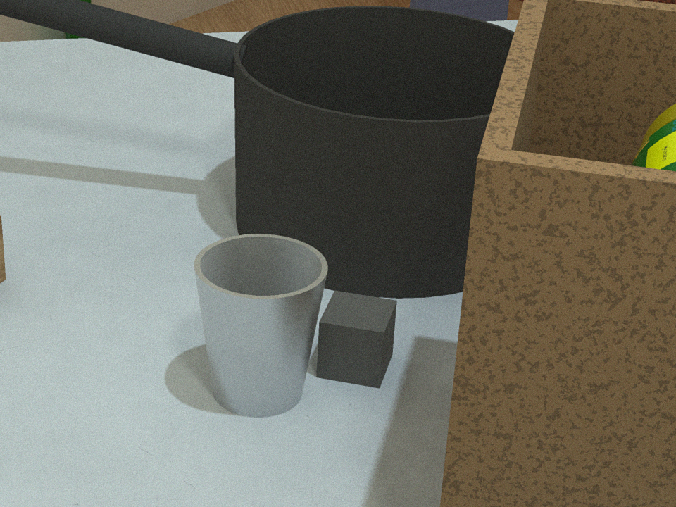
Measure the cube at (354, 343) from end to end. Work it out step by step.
Actual size: about 4.8 cm
Edges: (348, 382), (362, 295)
Size in the image = sqrt((362 - 348)^2 + (382 - 295)^2) = 88 px
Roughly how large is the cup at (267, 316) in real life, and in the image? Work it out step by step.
Actual size: about 9.4 cm
Edges: (255, 234), (282, 413)
Size in the image = sqrt((282 - 255)^2 + (413 - 234)^2) = 181 px
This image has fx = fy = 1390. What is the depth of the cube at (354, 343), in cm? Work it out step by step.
Distance = focal length * actual size / size in the image = 1390 * 4.8 / 88 = 75.8 cm
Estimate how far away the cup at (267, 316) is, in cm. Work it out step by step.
Distance = focal length * actual size / size in the image = 1390 * 9.4 / 181 = 72.2 cm
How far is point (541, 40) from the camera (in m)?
0.633
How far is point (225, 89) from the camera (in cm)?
110.8
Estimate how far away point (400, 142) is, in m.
0.779
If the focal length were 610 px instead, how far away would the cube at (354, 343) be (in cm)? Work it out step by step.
Distance = focal length * actual size / size in the image = 610 * 4.8 / 88 = 33.3 cm
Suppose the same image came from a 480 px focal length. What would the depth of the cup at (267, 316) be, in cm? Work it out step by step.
Distance = focal length * actual size / size in the image = 480 * 9.4 / 181 = 24.9 cm
